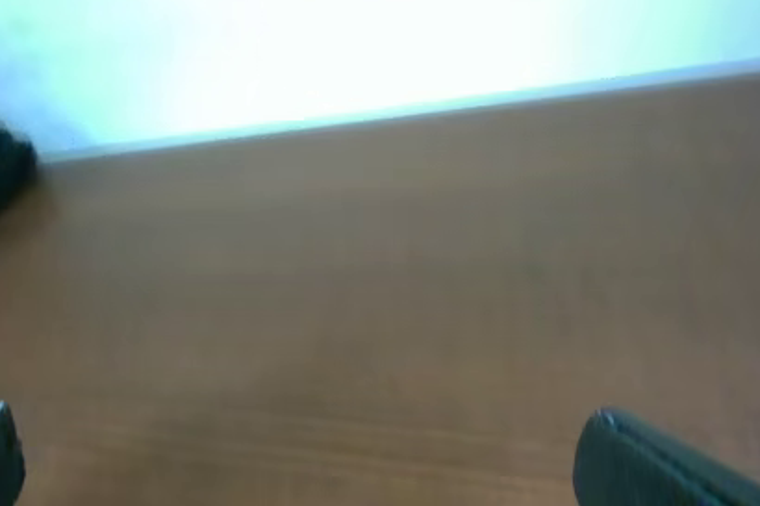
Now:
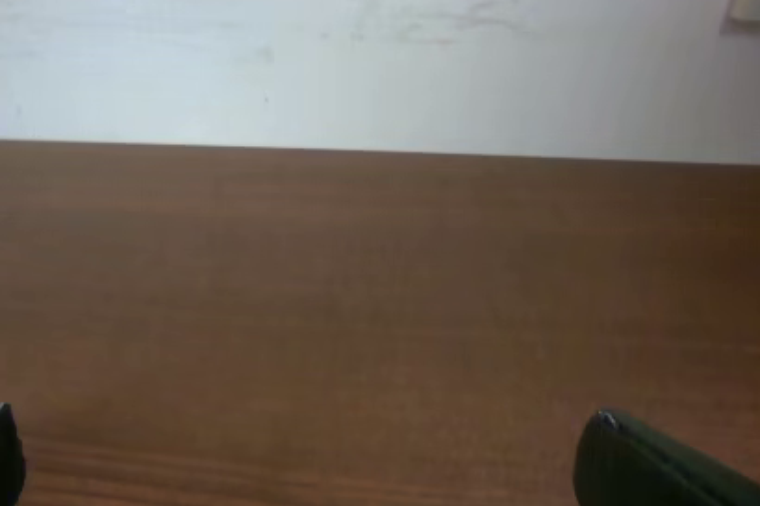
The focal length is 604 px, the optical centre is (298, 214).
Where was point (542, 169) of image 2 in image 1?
out of view
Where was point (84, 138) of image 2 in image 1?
[267, 130]
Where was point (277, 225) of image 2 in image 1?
[468, 192]
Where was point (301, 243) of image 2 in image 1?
[496, 208]
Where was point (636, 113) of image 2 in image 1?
out of view
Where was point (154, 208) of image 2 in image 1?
[344, 190]
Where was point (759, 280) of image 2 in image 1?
out of view
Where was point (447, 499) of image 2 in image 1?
hidden
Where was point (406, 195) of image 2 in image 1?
[607, 141]
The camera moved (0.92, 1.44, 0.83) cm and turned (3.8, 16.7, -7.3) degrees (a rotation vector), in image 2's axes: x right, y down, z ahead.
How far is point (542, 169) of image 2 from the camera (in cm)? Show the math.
Same point in image 1: out of view, so can't triangulate
Estimated depth: about 59.2 cm
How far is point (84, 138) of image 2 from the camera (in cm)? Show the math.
Same point in image 1: (267, 130)
Lens distortion: small
With the camera's turn undone = (267, 130) rotated by (-3.8, -16.7, 7.3) degrees = (93, 152)
Disparity in y = 152 - 138 = 14 px
Pixels from centre = 152 - 214 = -62 px
Depth = (focal length * move down - pixels from centre * move ahead) / disparity = (604 * 1.44 - (-62) * 0.83) / 14 = (869.76 - (-51.46)) / 14 = 921.22 / 14 = 65.8 cm
